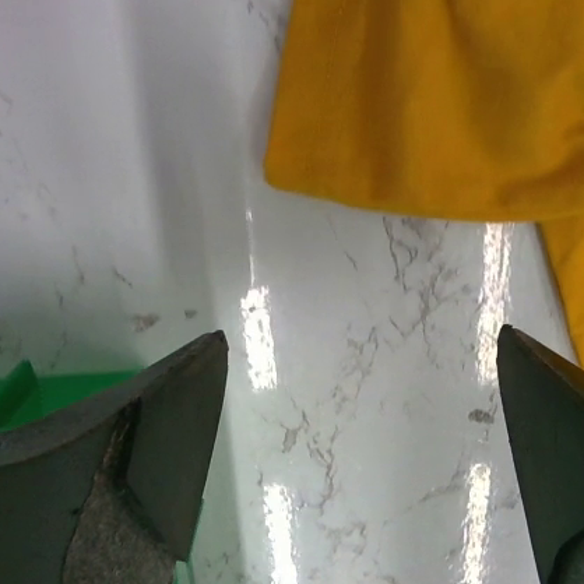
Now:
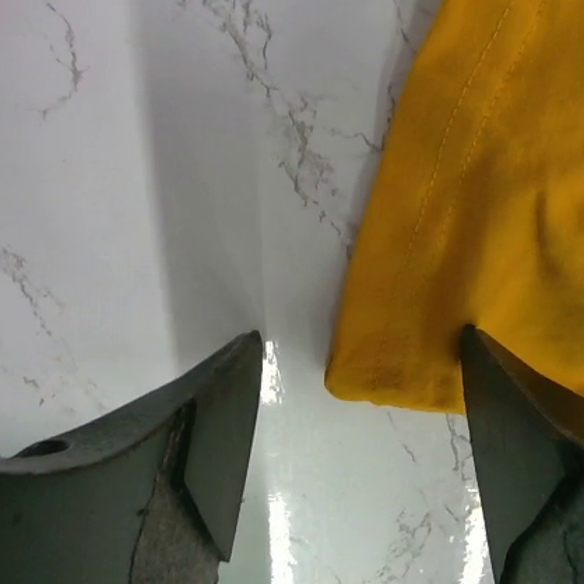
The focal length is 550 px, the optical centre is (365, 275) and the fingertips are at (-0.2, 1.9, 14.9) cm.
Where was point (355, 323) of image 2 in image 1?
[287, 112]
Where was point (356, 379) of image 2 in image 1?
[291, 168]
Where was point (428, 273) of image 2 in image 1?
[355, 60]
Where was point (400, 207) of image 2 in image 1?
out of view
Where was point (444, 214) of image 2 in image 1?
out of view
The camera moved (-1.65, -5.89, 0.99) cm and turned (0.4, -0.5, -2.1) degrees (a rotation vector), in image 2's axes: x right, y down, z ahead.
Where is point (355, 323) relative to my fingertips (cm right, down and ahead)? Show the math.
Match in image 1: (287, 112)
Lens distortion: small
With the camera's turn undone = (287, 112) rotated by (-0.4, 0.5, 2.1) degrees = (298, 114)
Disparity in y = 114 - 323 = -209 px
Pixels from centre = 114 - 275 = -161 px
Depth = (focal length * move down - pixels from centre * move ahead) / disparity = (550 * (-5.89) - (-161) * 0.99) / (-209) = (-3239.5 - (-159.39)) / (-209) = -3080.11 / (-209) = 14.7 cm
Right of the camera = (x - centre x) * depth / focal length = (355 - 365) * 14.7 / 550 = -0.3 cm
Down from the camera = (y - centre y) * depth / focal length = (323 - 275) * 14.7 / 550 = 1.3 cm
From the fingertips = (right, down, depth) - fingertips = (-0.3, 1.3, 14.7) - (-0.2, 1.9, 14.9) = (-0.1, -0.6, -0.2) cm
If I closed now, would that point be between the fingertips? yes
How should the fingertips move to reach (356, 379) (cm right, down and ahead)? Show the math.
Match in image 1: (291, 168)
Lens distortion: small
With the camera's turn undone = (291, 168) rotated by (-0.4, 0.5, 2.1) degrees = (300, 170)
Disparity in y = 170 - 379 = -209 px
Pixels from centre = 170 - 275 = -105 px
Depth = (focal length * move down - pixels from centre * move ahead) / disparity = (550 * (-5.89) - (-105) * 0.99) / (-209) = (-3239.5 - (-103.95)) / (-209) = -3135.55 / (-209) = 15.0 cm
Right of the camera = (x - centre x) * depth / focal length = (356 - 365) * 15.0 / 550 = -0.2 cm
Down from the camera = (y - centre y) * depth / focal length = (379 - 275) * 15.0 / 550 = 2.8 cm
From the fingertips = (right, down, depth) - fingertips = (-0.2, 2.8, 15.0) - (-0.2, 1.9, 14.9) = (0.0, 0.9, 0.1) cm
If I closed now, would that point be between the fingertips? yes
